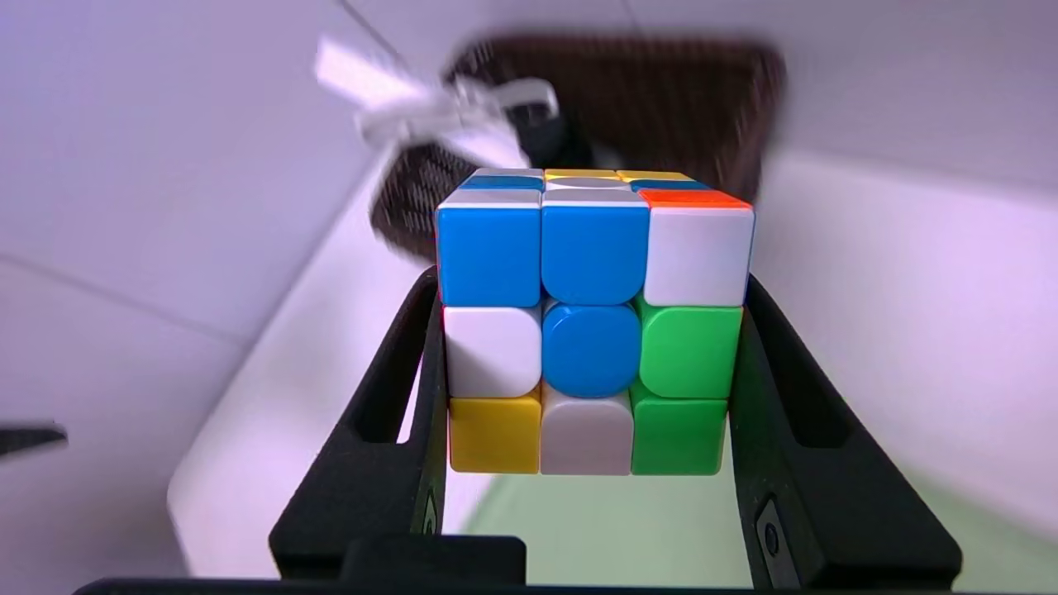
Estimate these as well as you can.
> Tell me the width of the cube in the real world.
The cube has a width of 0.021 m.
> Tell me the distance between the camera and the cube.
The depth of the cube is 0.112 m.
